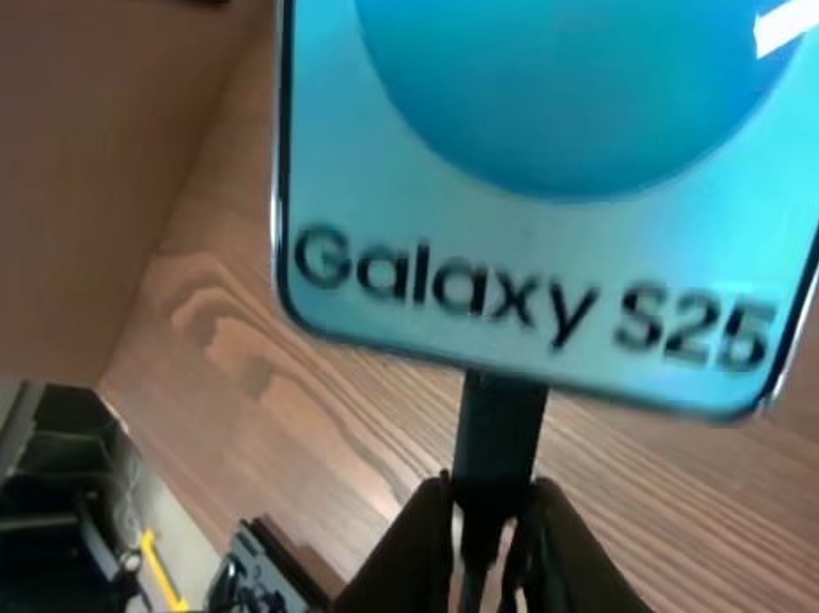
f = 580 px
Relative to the jaws, the side-to-side position of the phone seen at column 573, row 140 is 9 millimetres to the right.
From where the picture was taken, the phone seen at column 573, row 140 is about 63 millimetres away.
For pointing at the phone seen at column 573, row 140, the required shift in the wrist image is up.
